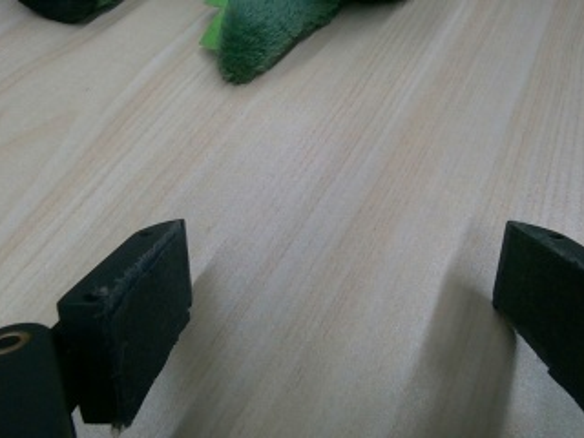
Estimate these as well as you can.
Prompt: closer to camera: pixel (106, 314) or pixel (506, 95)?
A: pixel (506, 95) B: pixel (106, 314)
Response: B

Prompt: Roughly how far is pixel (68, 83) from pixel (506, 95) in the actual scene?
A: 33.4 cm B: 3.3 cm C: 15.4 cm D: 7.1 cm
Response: C

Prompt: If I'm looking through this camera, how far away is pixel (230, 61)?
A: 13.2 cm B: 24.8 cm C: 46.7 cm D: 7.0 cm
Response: A

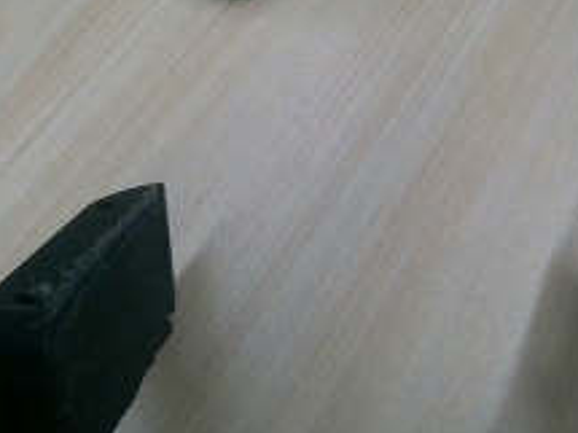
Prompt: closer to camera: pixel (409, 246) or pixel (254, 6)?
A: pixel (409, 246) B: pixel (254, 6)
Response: A

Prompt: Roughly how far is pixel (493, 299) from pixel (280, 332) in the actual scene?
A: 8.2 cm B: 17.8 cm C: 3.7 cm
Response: C

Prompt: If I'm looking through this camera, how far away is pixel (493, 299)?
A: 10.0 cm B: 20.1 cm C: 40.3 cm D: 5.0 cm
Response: A

